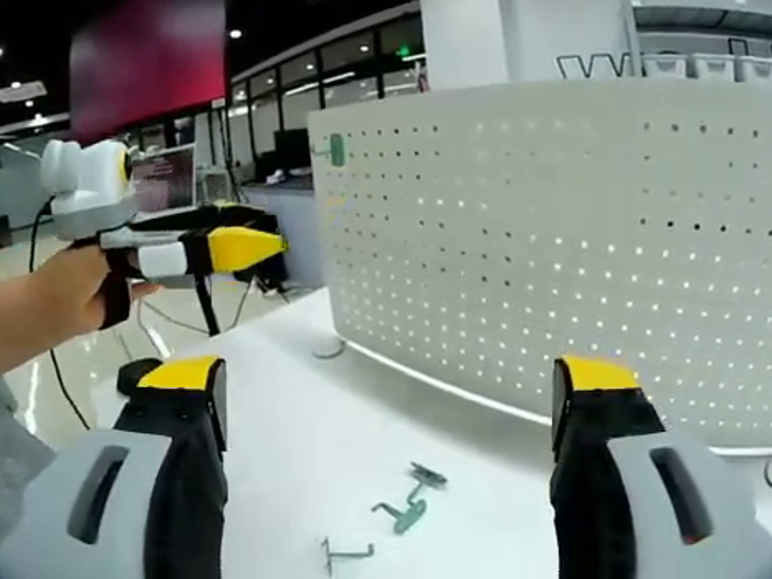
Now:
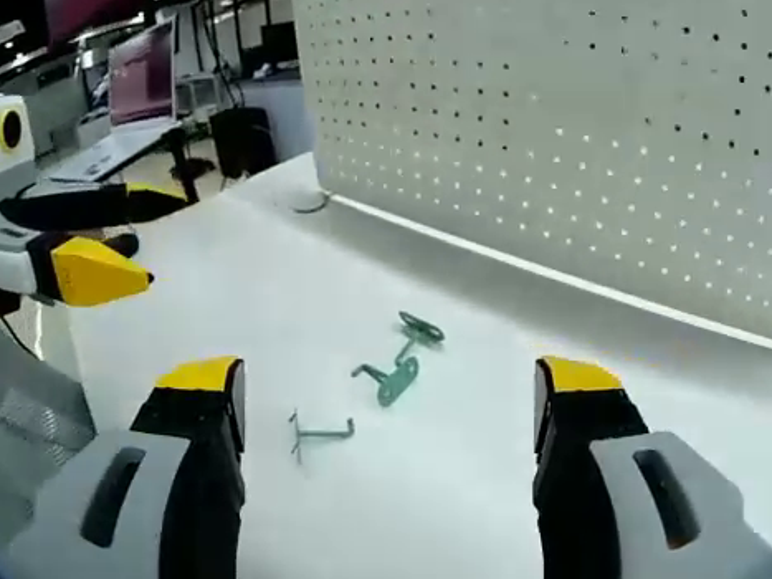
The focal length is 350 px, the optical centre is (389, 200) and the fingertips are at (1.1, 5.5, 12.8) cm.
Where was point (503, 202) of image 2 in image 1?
[504, 350]
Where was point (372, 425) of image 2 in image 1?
[389, 549]
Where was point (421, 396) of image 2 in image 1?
[429, 528]
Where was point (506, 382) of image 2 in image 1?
[509, 517]
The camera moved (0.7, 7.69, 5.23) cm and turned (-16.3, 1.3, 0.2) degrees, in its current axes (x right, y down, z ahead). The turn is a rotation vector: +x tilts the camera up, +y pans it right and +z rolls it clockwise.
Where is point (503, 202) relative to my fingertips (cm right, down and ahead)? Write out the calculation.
In image 1: (504, 350)
Lens distortion: too large to triangulate
Depth ≈ 33.6 cm
Right of the camera ≈ 11.3 cm
Down from the camera ≈ 0.2 cm
From the fingertips = (right, down, depth) - fingertips = (11.3, 0.2, 33.6) - (1.1, 5.5, 12.8) = (10.2, -5.3, 20.8) cm
Between the fingers? no
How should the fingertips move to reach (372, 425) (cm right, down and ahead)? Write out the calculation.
In image 1: (389, 549)
Lens distortion: too large to triangulate
Depth ≈ 20.9 cm
Right of the camera ≈ -1.2 cm
Down from the camera ≈ 15.8 cm
From the fingertips = (right, down, depth) - fingertips = (-1.2, 15.8, 20.9) - (1.1, 5.5, 12.8) = (-2.3, 10.3, 8.1) cm
Between the fingers? no
